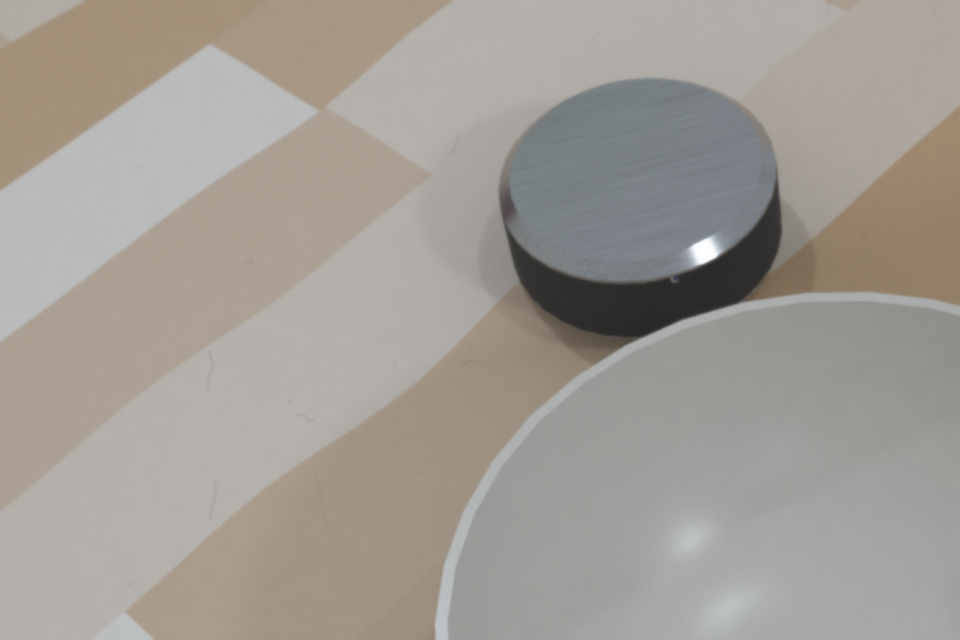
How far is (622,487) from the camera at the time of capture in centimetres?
57.0

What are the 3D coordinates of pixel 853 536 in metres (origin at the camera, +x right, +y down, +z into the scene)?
(0.101, 0.059, 0.576)

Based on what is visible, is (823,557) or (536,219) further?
(536,219)

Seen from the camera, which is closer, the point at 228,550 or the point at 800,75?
the point at 228,550

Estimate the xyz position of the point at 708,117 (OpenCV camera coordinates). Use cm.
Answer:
(7.0, -6.2, 65.2)

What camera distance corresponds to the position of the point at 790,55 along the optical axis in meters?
0.714

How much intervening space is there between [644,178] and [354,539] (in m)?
0.139

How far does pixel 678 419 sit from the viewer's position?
1.877ft

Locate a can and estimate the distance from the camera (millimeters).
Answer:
(641,206), 633 millimeters

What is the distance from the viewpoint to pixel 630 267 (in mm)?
620

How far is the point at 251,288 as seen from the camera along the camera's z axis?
0.687 m

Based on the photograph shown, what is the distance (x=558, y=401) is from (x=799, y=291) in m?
0.128

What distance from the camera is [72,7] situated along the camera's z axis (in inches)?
31.35

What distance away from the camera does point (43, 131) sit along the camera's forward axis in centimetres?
75.4

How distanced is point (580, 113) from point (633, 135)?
2.0cm

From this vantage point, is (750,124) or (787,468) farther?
(750,124)

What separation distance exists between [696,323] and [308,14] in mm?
267

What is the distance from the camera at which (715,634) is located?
1.867ft
